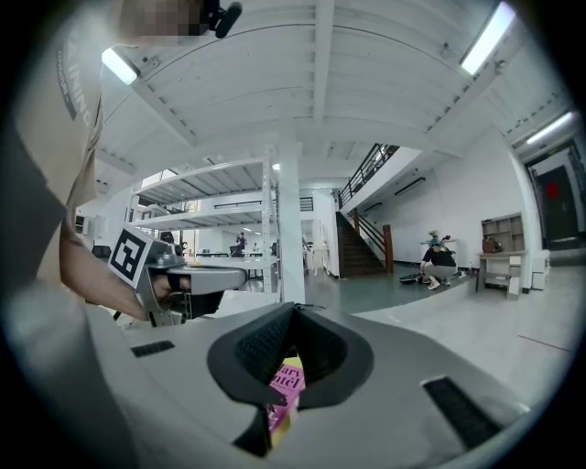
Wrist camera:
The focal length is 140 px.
Does the point at (x=328, y=135) appear deeper in the image than the point at (x=410, y=234)?
No
Estimate depth: the point at (x=257, y=124). [metres] Roughly is fine.
1.7
the point at (x=406, y=300) or the point at (x=411, y=165) nearer to camera
point at (x=406, y=300)
camera-to-point at (x=386, y=300) minus camera-to-point at (x=297, y=300) in metres? Roughly is fine.
0.3
